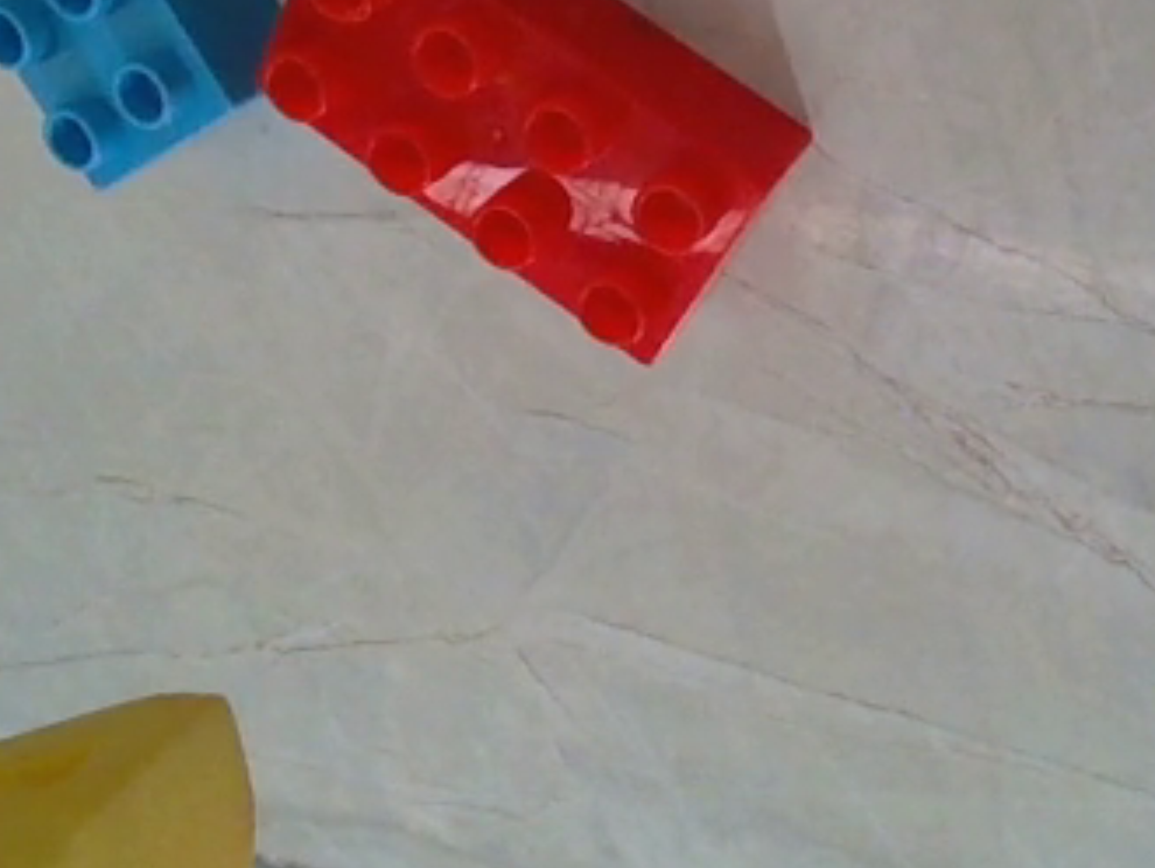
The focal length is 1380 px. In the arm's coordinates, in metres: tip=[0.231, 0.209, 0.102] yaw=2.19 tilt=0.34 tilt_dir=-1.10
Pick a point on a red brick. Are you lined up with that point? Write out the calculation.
Red brick: at (530, 152)
Where the gripper would land: (975, 243)
Offset right in the picture ≈ -0.049 m
Offset up in the picture ≈ 0.015 m
Picture right, in the arm's axes = (cos(yaw), sin(yaw)) = (cos(2.19), sin(2.19)) = (-0.580, 0.814)
Picture up, in the arm's axes = (-sin(yaw), cos(yaw)) = (-0.814, -0.580)
Move = offset right * picture right + offset up * picture up = -0.049 * (-0.580, 0.814) + 0.015 * (-0.814, -0.580) = (0.016, -0.049) m
Goal = tip + move = (0.231, 0.209) + (0.016, -0.049) = (0.247, 0.160) m
Length of the move = sqrt(0.016^2 + (-0.049)^2) = 0.052 m
Lined up (within 0.02 m)? 0.052 >= 0.02, so no
